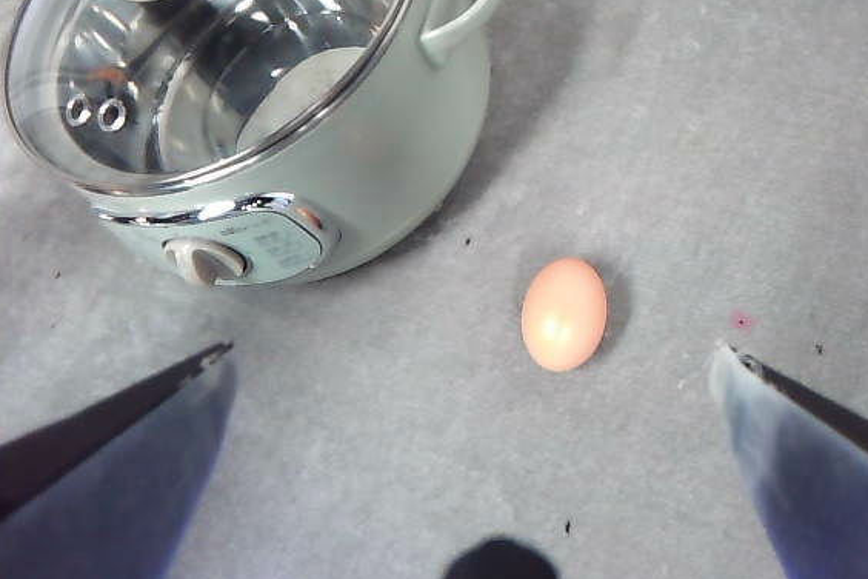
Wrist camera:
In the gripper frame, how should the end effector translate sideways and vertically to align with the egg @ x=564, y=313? Right: 1.4 in and down: 3.6 in.
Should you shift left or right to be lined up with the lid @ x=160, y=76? Left.
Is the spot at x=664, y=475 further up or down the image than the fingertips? Down.
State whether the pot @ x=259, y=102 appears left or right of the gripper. Left.
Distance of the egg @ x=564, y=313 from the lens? 13.4 in.
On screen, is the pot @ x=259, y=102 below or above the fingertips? Above.
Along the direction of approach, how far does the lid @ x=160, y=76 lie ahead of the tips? 12.8 in.
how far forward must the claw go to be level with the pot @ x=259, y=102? 14.3 in.
